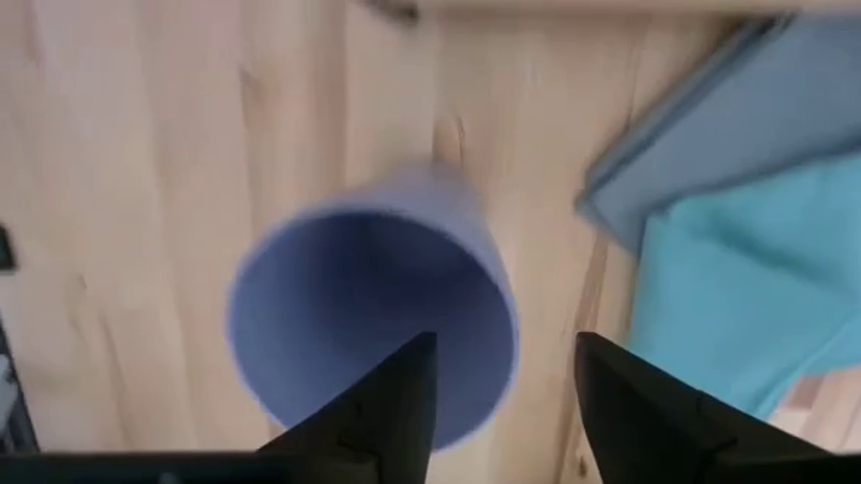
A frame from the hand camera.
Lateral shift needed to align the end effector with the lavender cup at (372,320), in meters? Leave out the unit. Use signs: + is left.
0.052
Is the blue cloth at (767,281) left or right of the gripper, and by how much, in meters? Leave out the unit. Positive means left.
-0.128
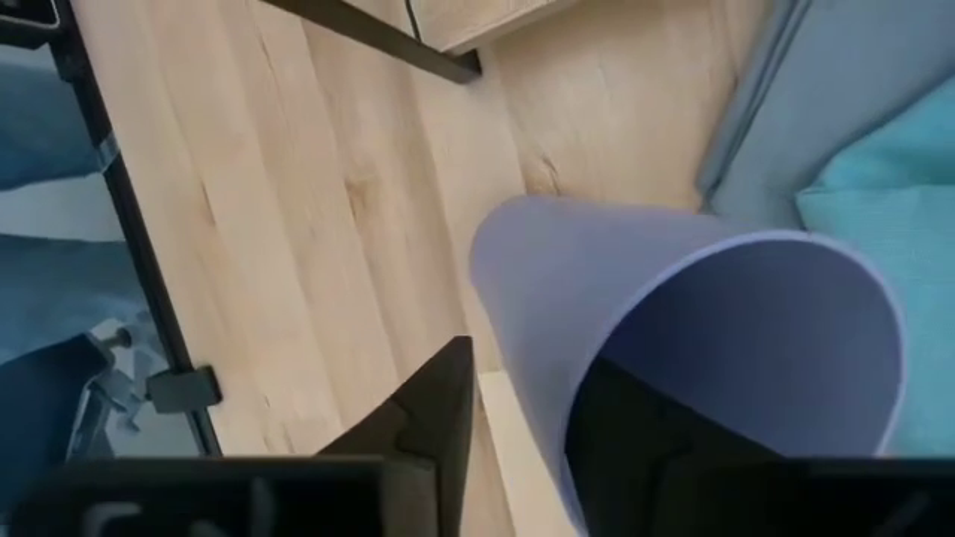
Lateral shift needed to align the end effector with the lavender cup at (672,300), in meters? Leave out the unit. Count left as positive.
-0.051
